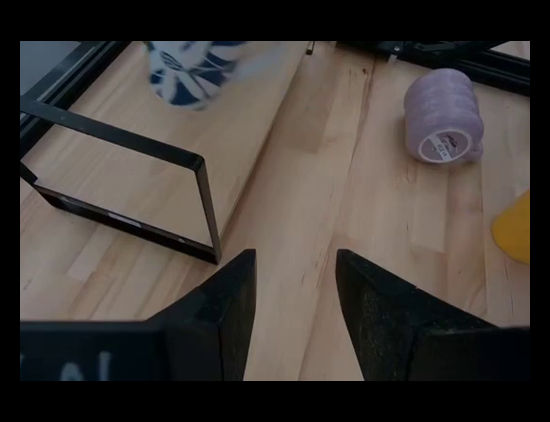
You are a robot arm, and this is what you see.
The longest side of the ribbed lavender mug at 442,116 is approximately 0.123 meters.
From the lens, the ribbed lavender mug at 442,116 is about 0.368 meters away.
